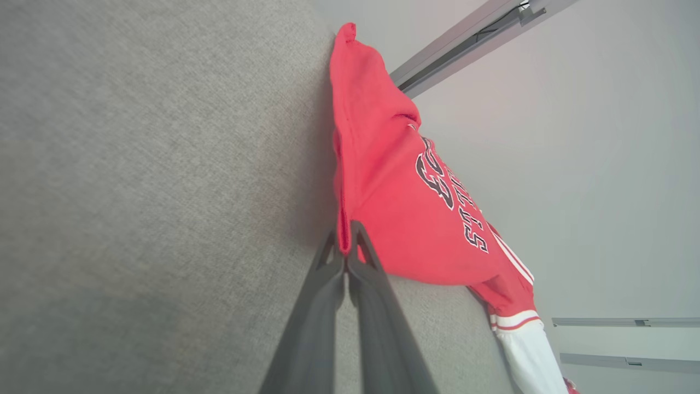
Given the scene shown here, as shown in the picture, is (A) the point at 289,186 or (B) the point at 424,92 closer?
(A) the point at 289,186

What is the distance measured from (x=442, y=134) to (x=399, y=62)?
185 millimetres

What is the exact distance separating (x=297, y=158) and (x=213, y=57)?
68 millimetres

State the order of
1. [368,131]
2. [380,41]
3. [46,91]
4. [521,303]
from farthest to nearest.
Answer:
[380,41] → [521,303] → [368,131] → [46,91]

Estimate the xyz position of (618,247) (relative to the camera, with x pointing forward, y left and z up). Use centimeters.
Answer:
(65.5, -68.4, -14.2)

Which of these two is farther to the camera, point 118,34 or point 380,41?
point 380,41

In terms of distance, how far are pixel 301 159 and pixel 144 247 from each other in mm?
87

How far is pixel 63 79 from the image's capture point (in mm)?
94

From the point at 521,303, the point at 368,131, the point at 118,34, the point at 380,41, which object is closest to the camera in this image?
the point at 118,34

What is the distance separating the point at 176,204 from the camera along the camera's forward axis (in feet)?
0.358

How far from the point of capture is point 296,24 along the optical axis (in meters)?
0.200

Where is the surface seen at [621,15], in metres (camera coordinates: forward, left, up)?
(0.346, -0.379, 0.243)

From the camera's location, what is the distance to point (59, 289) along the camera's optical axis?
0.263 feet

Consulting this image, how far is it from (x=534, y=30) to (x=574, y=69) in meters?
0.095

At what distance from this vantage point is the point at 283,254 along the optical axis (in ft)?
0.441

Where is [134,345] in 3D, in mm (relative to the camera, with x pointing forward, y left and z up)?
(89, 72, -53)

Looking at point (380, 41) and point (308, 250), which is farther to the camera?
point (380, 41)

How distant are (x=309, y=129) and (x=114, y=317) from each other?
0.129 meters

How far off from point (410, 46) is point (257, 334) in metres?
0.507

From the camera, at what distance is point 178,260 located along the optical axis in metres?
0.104

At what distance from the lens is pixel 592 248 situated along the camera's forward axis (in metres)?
0.691

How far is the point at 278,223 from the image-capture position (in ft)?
0.450

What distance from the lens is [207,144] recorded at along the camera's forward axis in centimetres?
12.4
